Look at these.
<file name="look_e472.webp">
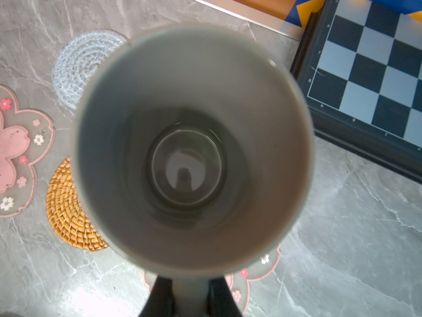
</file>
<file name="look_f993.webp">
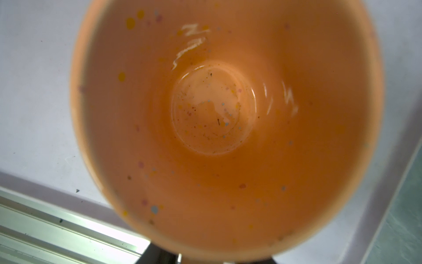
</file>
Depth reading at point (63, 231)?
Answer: 15.3 centimeters
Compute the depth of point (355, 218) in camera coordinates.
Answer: 14.5 centimeters
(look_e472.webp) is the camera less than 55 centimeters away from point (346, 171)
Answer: yes
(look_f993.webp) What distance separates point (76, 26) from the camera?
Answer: 12.7 centimeters
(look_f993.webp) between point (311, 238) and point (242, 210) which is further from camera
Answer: point (311, 238)
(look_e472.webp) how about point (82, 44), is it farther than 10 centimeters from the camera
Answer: yes
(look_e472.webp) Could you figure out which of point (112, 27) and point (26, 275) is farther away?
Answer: point (112, 27)
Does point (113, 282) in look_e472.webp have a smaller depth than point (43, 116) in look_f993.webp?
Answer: no
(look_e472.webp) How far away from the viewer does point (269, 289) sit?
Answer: 20.9 centimeters
